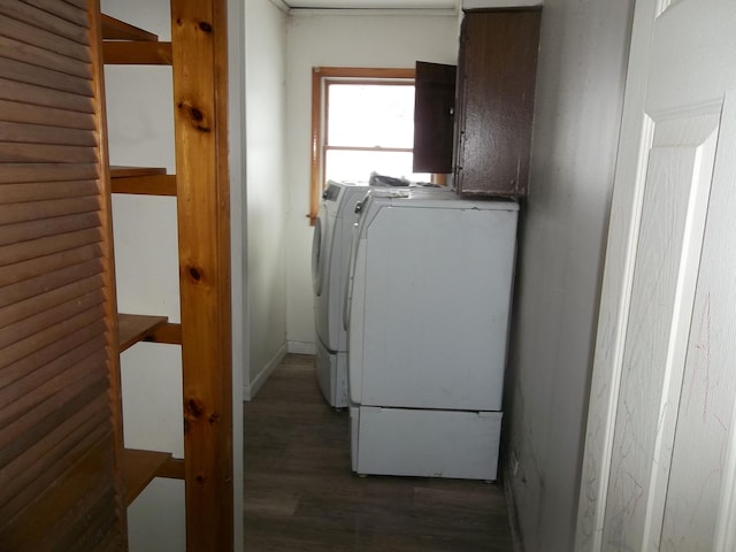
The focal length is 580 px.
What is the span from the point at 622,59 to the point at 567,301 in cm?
69

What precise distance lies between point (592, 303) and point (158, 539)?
1.48 m

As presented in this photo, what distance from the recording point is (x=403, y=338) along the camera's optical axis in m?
2.63

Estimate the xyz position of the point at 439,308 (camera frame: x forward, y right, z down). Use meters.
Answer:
(2.60, 0.32, 0.15)

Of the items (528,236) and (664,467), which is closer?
(664,467)

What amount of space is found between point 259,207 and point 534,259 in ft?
6.40

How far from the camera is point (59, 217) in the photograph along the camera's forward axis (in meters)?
0.99

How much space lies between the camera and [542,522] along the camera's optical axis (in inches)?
73.0

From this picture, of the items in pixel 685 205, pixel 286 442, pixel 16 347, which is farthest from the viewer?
pixel 286 442

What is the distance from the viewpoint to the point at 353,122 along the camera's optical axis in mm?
4332

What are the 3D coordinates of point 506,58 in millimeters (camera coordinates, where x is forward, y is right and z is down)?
(2328, 552, -868)

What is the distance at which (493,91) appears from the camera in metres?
2.36

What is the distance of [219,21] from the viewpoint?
4.98 feet

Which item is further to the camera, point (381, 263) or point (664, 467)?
point (381, 263)

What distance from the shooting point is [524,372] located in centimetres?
240

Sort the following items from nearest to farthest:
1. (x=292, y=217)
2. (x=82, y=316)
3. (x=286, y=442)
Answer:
(x=82, y=316), (x=286, y=442), (x=292, y=217)

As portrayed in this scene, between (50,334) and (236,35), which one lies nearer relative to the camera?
(50,334)

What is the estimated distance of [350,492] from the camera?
266 cm

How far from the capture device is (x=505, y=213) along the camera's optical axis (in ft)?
8.28

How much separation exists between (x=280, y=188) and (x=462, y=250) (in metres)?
1.96

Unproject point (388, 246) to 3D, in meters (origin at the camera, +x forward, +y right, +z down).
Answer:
(2.57, 0.09, -0.13)

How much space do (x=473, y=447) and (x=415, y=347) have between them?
55 cm

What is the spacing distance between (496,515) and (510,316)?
858mm
